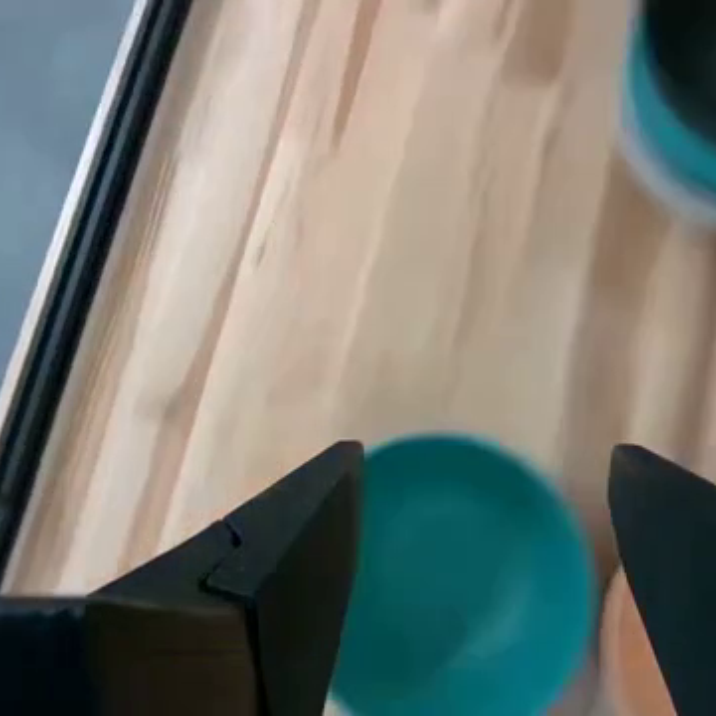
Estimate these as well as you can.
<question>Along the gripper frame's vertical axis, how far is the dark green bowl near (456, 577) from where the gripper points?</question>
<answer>down by 0.187m</answer>
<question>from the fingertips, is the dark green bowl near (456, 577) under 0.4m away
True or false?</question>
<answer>true</answer>
